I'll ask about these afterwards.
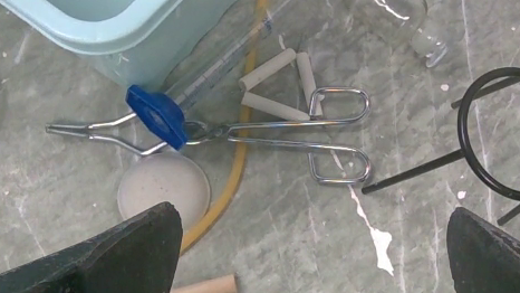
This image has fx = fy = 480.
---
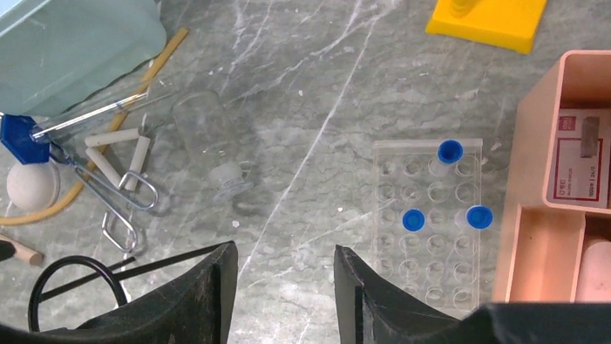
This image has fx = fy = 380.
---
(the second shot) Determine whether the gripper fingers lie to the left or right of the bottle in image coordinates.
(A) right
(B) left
A

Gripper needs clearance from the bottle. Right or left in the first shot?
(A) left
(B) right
A

